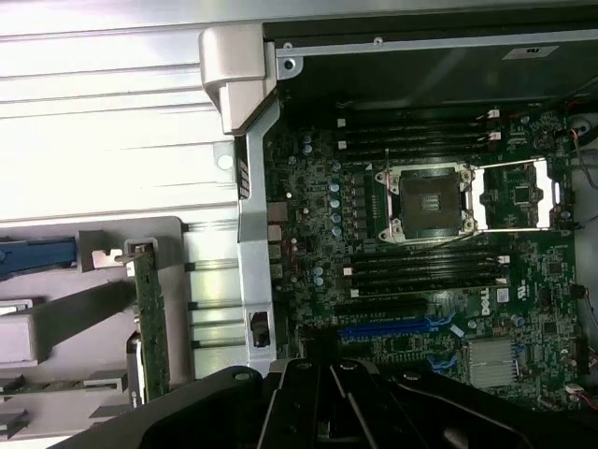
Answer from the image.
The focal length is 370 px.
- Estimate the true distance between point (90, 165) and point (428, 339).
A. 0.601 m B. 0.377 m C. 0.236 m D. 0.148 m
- B.
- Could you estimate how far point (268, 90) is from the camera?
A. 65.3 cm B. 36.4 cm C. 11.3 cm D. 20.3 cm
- D.
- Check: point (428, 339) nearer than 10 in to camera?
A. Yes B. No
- B.
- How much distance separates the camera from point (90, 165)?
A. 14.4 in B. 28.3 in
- A.
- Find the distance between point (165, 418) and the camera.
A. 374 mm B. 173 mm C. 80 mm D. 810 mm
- C.
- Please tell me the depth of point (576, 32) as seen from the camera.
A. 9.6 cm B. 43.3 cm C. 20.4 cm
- C.
